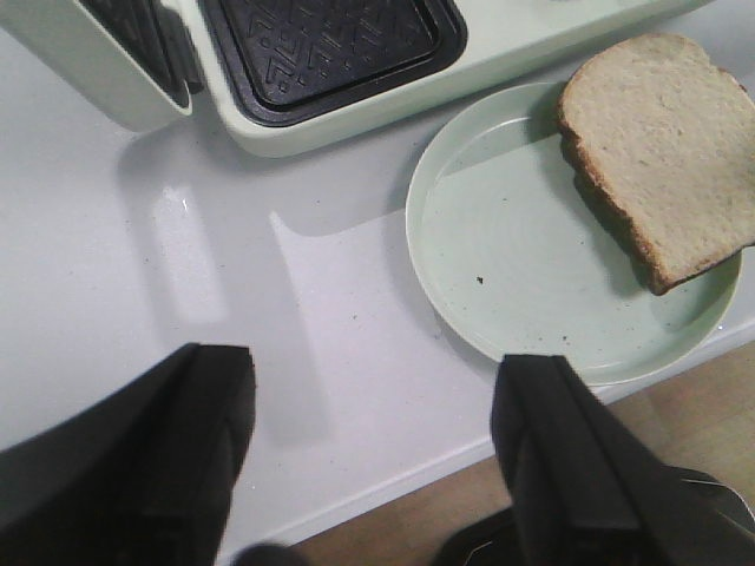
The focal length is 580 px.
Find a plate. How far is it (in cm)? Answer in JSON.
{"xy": [520, 268], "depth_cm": 33.6}
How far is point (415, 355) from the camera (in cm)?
32.6
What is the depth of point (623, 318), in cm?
32.3
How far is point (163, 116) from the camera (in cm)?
26.6
